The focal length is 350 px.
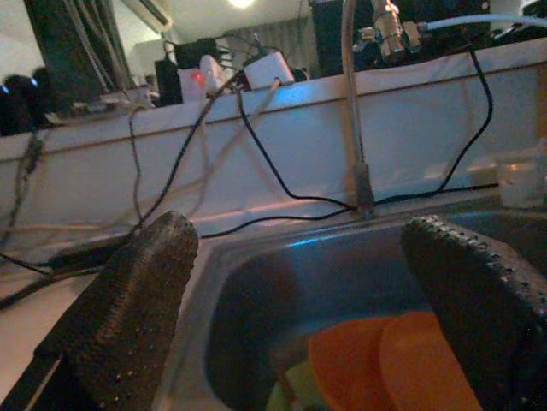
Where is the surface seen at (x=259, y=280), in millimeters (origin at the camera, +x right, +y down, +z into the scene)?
(-29, 109, 513)

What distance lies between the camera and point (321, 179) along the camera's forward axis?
2.018 feet

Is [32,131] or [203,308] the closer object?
[203,308]

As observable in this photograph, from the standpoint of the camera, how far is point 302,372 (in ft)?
1.567

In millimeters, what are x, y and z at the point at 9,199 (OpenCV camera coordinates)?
(-465, -13, 590)

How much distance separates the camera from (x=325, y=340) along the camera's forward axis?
42.4cm

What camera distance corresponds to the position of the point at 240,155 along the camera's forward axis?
59.2 centimetres

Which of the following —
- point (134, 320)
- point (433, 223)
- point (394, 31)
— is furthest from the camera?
point (394, 31)

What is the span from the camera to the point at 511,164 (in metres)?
0.503

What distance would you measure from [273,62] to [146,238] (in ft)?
1.660

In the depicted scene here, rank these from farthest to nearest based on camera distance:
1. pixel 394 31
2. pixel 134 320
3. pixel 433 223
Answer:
pixel 394 31
pixel 433 223
pixel 134 320

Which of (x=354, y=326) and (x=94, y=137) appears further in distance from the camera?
(x=94, y=137)

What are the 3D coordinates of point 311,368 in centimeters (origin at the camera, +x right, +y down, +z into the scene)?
(3.6, 18.2, 38.8)

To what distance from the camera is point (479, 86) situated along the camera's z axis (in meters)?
0.578

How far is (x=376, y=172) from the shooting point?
2.054 ft

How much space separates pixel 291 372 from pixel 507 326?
18.42 inches

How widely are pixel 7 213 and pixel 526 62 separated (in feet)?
2.991

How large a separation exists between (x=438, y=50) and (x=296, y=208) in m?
0.360

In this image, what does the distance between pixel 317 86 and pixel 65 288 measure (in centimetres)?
48.9

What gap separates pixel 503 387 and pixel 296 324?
0.500m

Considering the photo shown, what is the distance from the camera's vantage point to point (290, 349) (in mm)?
520

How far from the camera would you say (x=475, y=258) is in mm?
73

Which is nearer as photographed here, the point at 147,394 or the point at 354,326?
the point at 147,394
